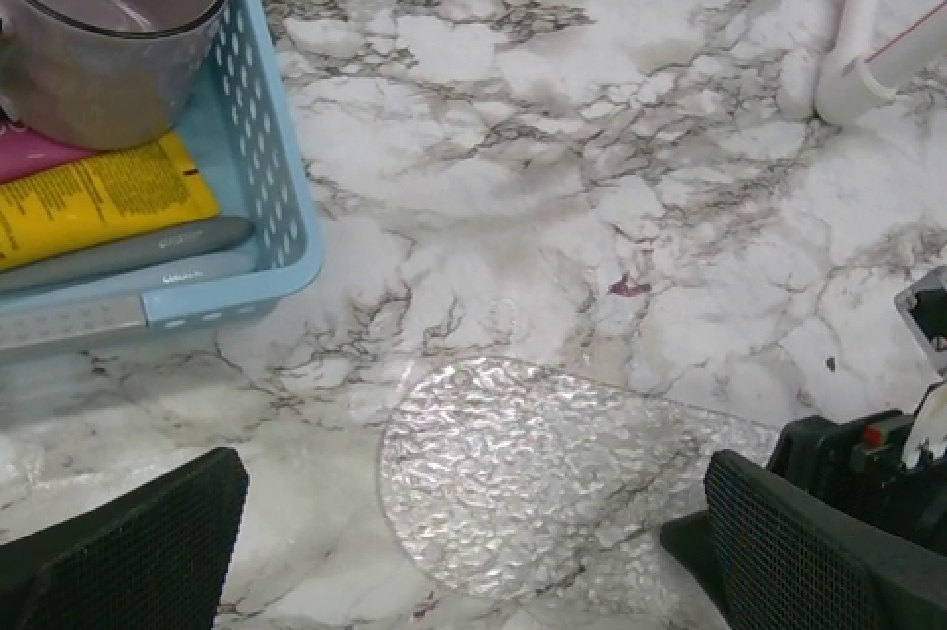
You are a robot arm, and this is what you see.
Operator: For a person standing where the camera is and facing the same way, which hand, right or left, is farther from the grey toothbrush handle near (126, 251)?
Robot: Right
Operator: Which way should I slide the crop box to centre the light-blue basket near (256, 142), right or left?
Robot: Left
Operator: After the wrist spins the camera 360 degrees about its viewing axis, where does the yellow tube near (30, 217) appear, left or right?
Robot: Left
